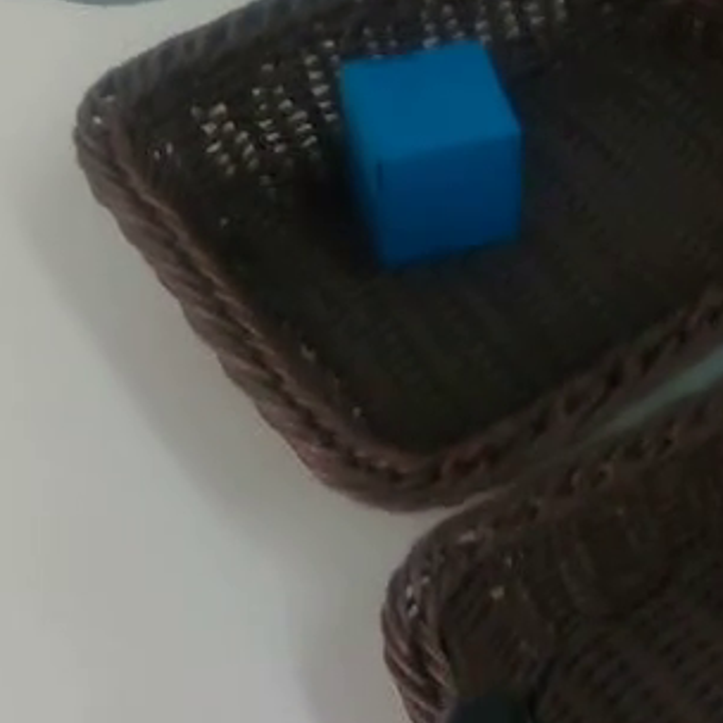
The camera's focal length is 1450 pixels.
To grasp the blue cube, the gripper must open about 5 centimetres.
